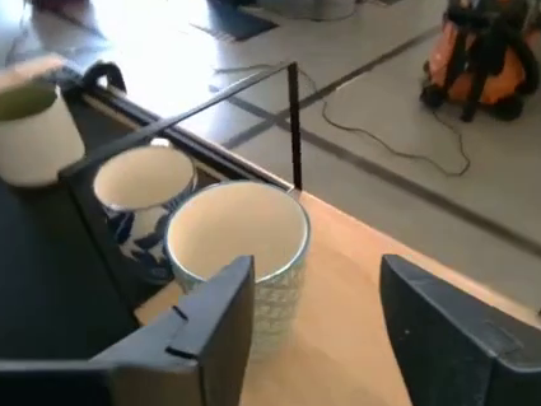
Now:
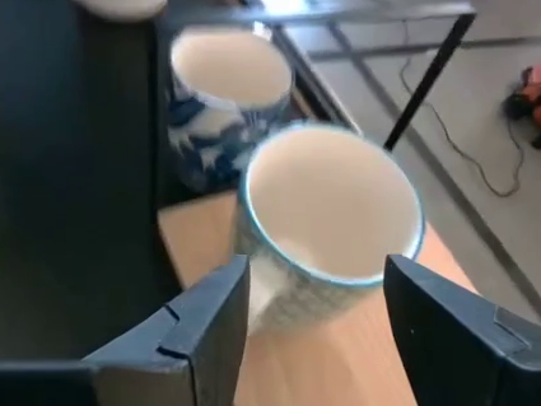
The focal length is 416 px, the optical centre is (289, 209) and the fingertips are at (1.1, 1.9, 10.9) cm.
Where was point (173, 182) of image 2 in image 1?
[138, 284]
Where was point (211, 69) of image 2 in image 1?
[130, 186]
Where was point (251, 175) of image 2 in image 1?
[170, 243]
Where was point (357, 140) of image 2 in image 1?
[243, 184]
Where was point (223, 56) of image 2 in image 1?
[135, 173]
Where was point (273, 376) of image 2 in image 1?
[268, 391]
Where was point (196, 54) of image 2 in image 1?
[114, 181]
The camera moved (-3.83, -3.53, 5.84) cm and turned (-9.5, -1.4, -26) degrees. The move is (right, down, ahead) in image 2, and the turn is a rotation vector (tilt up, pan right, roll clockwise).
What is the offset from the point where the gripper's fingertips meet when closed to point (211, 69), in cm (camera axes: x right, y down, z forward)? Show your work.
Same point in image 1: (130, 186)
Lens distortion: small
With the camera's turn undone = (130, 186) rotated by (9.5, 1.4, 26) degrees = (178, 50)
Disparity in x = 178 - 211 = -33 px
Pixels from centre = 178 - 289 = -111 px
Depth = (focal length * move right - pixels from centre * move ahead) / disparity = (416 * (-3.83) - (-111) * 5.84) / (-33) = (-1593.28 - (-648.24)) / (-33) = -945.04 / (-33) = 28.6 cm
Right of the camera = (x - centre x) * depth / focal length = (211 - 289) * 28.6 / 416 = -5.4 cm
Down from the camera = (y - centre y) * depth / focal length = (69 - 209) * 28.6 / 416 = -9.6 cm
From the fingertips = (right, down, depth) - fingertips = (-5.4, -9.6, 28.6) - (1.1, 1.9, 10.9) = (-6.5, -11.5, 17.7) cm
Would closing now pinch that exact spot? no
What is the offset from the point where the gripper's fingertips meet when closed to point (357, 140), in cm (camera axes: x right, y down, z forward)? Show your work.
Same point in image 1: (243, 184)
Lens distortion: small
With the camera's turn undone = (243, 184) rotated by (9.5, 1.4, 26) degrees = (283, 100)
Disparity in x = 283 - 357 = -74 px
Pixels from centre = 283 - 289 = -6 px
Depth = (focal length * move right - pixels from centre * move ahead) / disparity = (416 * (-3.83) - (-6) * 5.84) / (-74) = (-1593.28 - (-35.04)) / (-74) = -1558.24 / (-74) = 21.1 cm
Right of the camera = (x - centre x) * depth / focal length = (357 - 289) * 21.1 / 416 = 3.4 cm
Down from the camera = (y - centre y) * depth / focal length = (140 - 209) * 21.1 / 416 = -3.5 cm
From the fingertips = (right, down, depth) - fingertips = (3.4, -3.5, 21.1) - (1.1, 1.9, 10.9) = (2.3, -5.4, 10.2) cm
Would closing now pinch that exact spot? no
